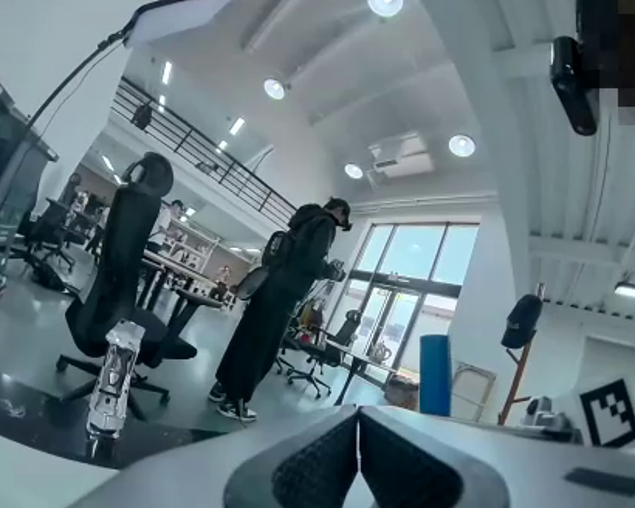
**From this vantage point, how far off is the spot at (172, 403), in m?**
1.201 m

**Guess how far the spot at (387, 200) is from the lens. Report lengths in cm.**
604.4 cm

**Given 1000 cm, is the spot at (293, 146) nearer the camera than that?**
yep

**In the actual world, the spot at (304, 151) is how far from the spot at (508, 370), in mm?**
7242 mm

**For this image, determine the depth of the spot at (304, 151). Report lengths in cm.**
679.1 cm

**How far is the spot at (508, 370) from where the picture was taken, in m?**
2.674 m

